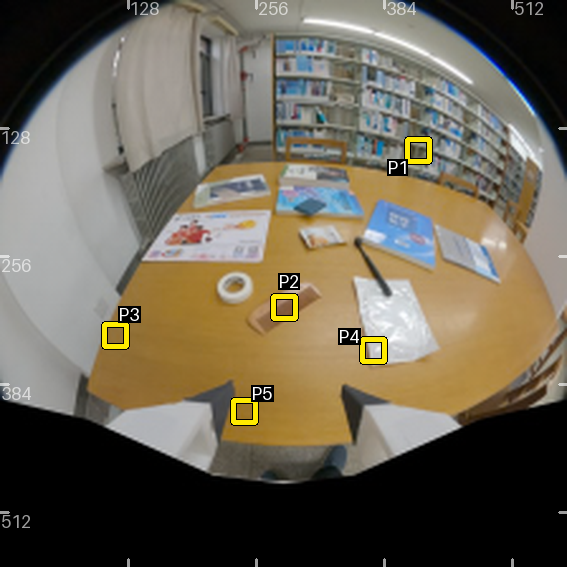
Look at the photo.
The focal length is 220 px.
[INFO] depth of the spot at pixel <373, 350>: 33 centimetres
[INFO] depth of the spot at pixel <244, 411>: 27 centimetres
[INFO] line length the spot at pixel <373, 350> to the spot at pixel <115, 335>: 49 centimetres
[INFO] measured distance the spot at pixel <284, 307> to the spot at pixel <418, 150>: 295 centimetres
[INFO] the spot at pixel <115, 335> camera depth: 34 centimetres
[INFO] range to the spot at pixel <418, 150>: 201 centimetres
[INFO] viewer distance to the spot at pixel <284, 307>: 39 centimetres
